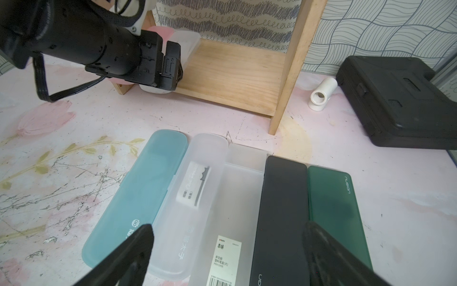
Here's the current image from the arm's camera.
* **finger-to-black case at pixel column 407, row 114 gap:** 399 millimeters
* **the dark green case at pixel column 334, row 207 approach depth from the gripper tips:** 111 millimeters
* **the dark green case at pixel column 334, row 207 L/R of the gripper:** right
